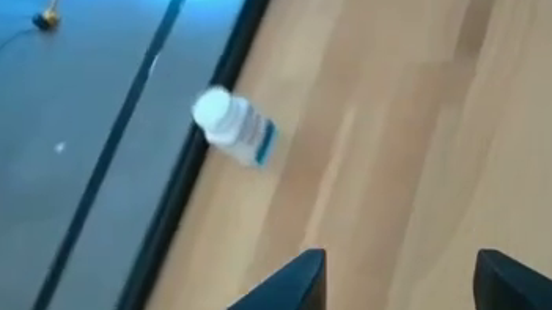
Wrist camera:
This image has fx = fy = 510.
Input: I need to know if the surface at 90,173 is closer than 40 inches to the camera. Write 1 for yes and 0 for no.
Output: 0
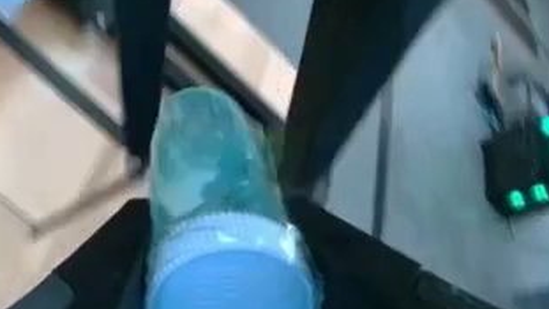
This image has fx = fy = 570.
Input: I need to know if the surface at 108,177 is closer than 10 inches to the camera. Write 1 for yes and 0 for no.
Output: 0
